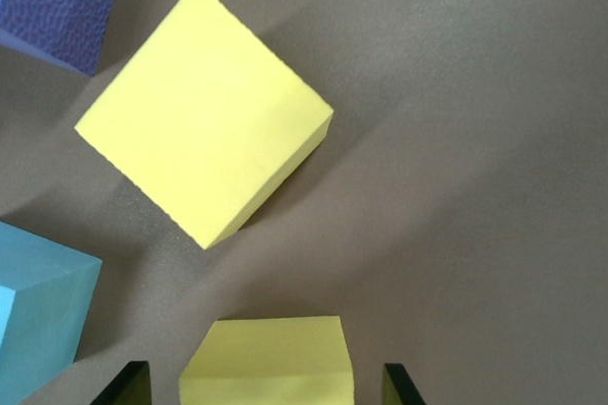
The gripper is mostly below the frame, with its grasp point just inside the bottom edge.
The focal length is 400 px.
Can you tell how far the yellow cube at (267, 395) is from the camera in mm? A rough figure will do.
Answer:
135
